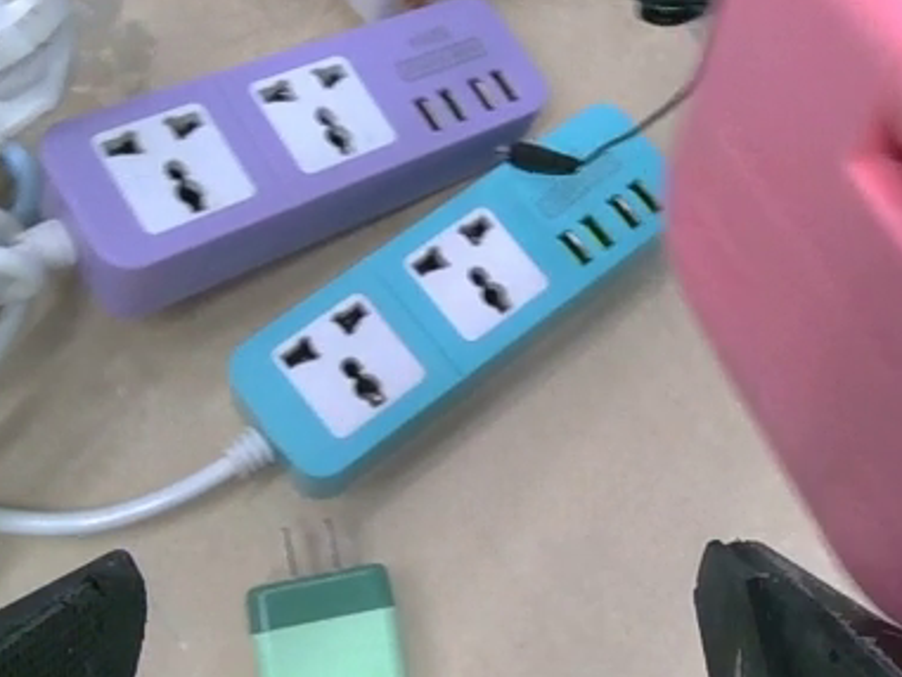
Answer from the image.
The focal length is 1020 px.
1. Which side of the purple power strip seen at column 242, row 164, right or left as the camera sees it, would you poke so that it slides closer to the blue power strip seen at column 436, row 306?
Left.
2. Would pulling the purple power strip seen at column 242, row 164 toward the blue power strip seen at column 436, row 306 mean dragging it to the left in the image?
No.
